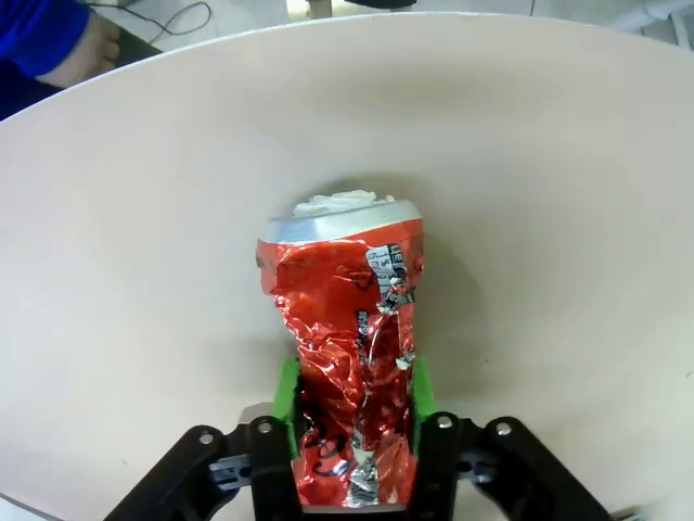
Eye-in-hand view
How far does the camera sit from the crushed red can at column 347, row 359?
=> 12 centimeters
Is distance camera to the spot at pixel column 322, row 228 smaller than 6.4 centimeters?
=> no
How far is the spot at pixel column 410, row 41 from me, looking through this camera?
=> 13 centimeters
